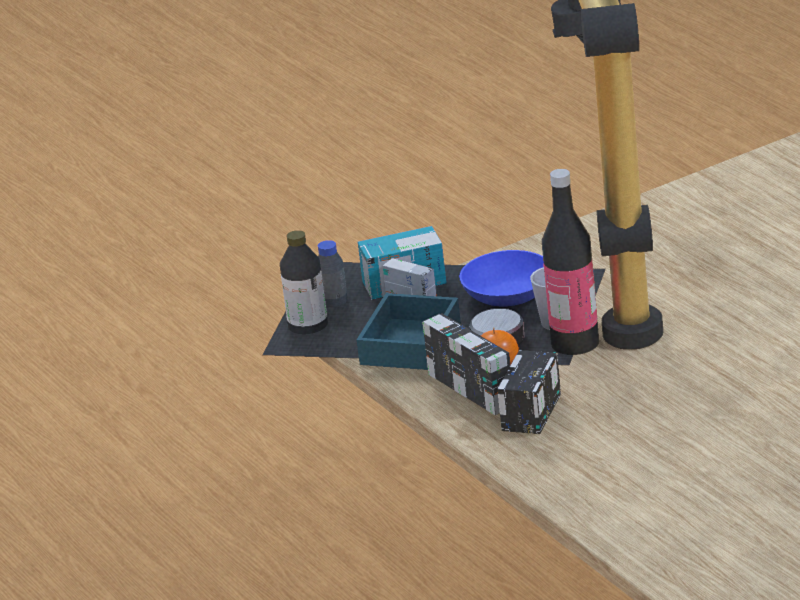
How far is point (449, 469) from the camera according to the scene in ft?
19.698

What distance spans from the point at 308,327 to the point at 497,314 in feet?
1.022

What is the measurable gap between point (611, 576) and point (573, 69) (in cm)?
296.5

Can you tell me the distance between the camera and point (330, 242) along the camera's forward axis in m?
5.313

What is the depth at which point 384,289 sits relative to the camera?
5.343 m

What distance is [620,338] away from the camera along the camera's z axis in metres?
5.112

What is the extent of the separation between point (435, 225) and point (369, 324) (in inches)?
65.95

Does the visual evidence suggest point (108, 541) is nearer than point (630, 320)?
No

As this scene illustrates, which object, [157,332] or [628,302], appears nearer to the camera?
[628,302]

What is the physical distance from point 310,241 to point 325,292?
4.969ft

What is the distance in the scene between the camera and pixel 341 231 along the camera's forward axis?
6862mm

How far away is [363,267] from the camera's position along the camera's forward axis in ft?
17.587

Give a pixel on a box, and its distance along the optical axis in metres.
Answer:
(408, 278), 5.272 metres

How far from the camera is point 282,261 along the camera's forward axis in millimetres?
5233

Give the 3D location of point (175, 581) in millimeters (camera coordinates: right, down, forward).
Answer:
(-396, 497, 5776)

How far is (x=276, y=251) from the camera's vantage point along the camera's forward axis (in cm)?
681.5

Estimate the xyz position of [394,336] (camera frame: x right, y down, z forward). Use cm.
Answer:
(-0.9, 5.8, 522.8)

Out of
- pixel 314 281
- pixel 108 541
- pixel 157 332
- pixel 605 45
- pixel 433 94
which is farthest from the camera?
pixel 433 94
